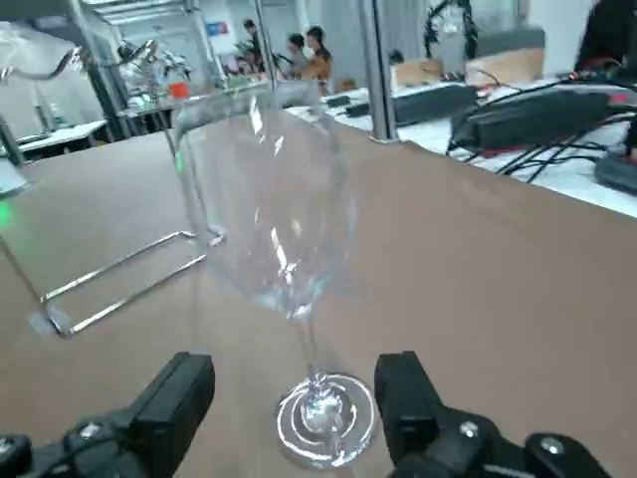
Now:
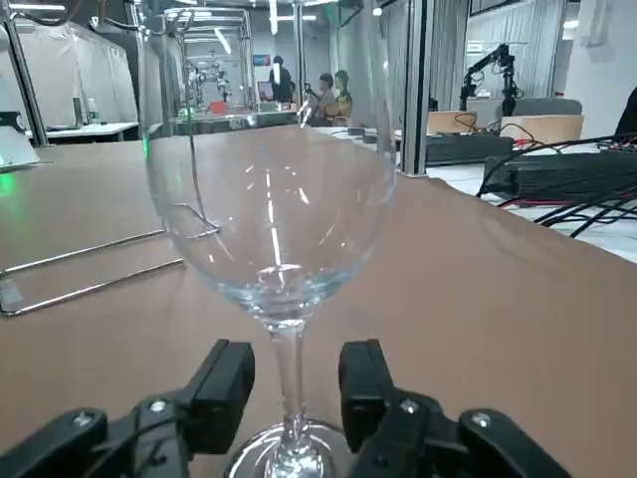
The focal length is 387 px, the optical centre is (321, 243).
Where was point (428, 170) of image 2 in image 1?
[400, 132]
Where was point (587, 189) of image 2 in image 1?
[545, 132]
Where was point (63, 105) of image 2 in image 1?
[26, 114]
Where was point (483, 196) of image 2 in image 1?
[451, 153]
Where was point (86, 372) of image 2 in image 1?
[145, 371]
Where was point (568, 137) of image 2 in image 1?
[532, 72]
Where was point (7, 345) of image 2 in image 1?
[74, 361]
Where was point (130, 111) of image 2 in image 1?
[94, 108]
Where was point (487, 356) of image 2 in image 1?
[457, 303]
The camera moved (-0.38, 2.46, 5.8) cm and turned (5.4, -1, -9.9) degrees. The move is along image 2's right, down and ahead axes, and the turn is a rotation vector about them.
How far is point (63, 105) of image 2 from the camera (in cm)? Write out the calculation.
In image 1: (26, 114)
Lens distortion: small
Corrected for the turn = (26, 114) rotated by (-5.4, 1, 9.9) degrees = (68, 109)
Parallax in x = 68 − 63 = 5 px, too small to triangulate
Estimated depth ≈ 375.7 cm
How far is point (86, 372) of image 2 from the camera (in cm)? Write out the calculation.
In image 1: (145, 371)
Lens distortion: small
Corrected for the turn = (145, 371) rotated by (-5.4, 1, 9.9) degrees = (125, 378)
Parallax in x = 125 − 86 = 39 px
Pixels from centre = 125 − 321 = -196 px
Depth = (focal length × move right − pixels from centre × move ahead) / parallax = (387 × (-0.38) − (-196) × 5.8) / 39 = (-147.06 − (-1136.8)) / 39 = 989.74 / 39 = 25.4 cm
